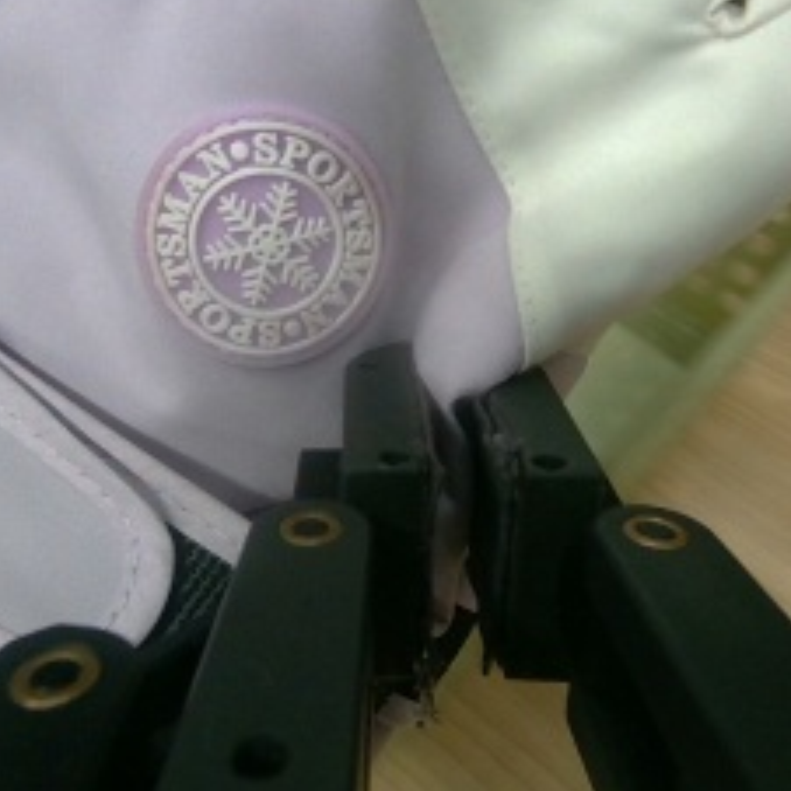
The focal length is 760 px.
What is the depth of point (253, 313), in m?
0.093
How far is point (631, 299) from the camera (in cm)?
9.9
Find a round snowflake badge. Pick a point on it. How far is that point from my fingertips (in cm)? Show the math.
Where the fingertips would meet: pixel (422, 435), depth: about 11.2 cm
Round snowflake badge: pixel (267, 232), depth: about 9.2 cm
Forward = object depth - fingertip depth = 9.2 - 11.2 = -2.0 cm
Right of the fingertips: about -2.0 cm
Down from the fingertips: about -2.6 cm
Total distance = sqrt(forward^2 + right^2 + down^2) = sqrt((-2.0)^2 + (-2.0)^2 + (-2.6)^2) = 3.8 cm
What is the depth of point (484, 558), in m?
0.087
